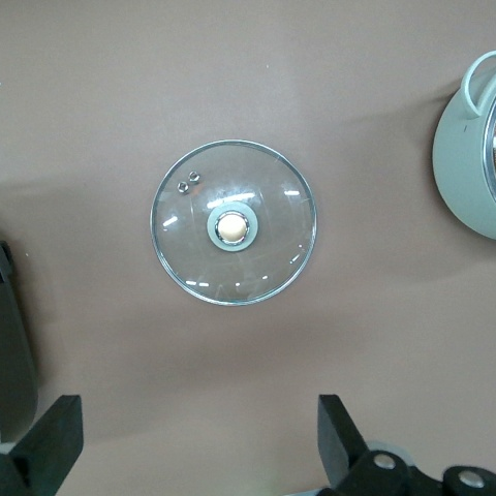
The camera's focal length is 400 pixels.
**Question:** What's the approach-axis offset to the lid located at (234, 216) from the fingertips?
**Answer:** The approach-axis offset between the TCP and the lid located at (234, 216) is 40.5 centimeters.

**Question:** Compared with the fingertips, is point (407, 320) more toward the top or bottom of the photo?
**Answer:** Point (407, 320) is nearer the top of the photo than the fingertips.

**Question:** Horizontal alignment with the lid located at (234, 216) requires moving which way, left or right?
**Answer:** In the photo, the lid located at (234, 216) is found to the right of the gripper.

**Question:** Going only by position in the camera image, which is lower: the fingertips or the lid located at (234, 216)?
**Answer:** The fingertips are lower in the camera image.

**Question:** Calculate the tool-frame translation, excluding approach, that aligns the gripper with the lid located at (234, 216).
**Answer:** Aligning the claw with the lid located at (234, 216) in the gripper's frame takes 2.0 centimeters right and 7.8 centimeters up.

